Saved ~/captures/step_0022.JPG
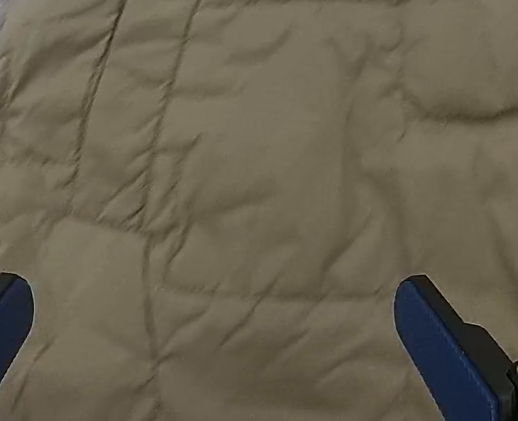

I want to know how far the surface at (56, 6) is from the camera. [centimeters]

Depth: 19.1 centimeters.

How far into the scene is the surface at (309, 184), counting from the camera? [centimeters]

17.0 centimeters.

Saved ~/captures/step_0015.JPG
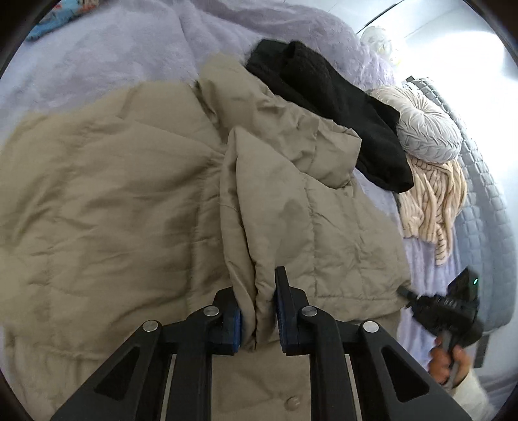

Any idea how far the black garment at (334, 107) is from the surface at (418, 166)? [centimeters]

It's about 41.5 centimeters.

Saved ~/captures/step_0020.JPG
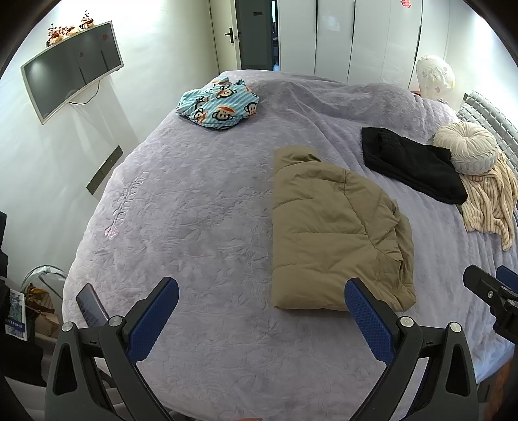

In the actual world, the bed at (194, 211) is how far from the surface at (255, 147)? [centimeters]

Close to 30.4 centimeters.

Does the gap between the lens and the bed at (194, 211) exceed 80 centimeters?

no

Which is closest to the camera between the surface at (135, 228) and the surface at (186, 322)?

The surface at (186, 322) is closer.

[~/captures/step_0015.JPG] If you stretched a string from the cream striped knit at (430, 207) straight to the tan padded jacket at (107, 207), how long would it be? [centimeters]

Best guess: 67.5 centimeters.

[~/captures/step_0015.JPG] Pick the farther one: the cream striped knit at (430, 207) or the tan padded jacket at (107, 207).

Farther: the cream striped knit

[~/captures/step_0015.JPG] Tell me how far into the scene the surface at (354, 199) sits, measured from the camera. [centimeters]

Somewhere near 24.7 centimeters.

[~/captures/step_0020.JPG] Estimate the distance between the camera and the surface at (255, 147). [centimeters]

It's 62.7 centimeters away.

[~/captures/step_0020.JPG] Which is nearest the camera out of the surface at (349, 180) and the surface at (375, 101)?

The closer one is the surface at (349, 180).

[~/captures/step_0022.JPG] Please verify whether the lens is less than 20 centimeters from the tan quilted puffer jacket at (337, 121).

yes

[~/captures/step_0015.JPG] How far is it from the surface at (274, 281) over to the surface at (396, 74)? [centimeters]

105.7 centimeters or so.

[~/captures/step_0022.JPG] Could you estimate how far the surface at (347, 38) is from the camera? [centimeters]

Its depth is about 18.0 centimeters.

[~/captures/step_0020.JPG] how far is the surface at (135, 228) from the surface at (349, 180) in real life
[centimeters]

Best guess: 53.5 centimeters.

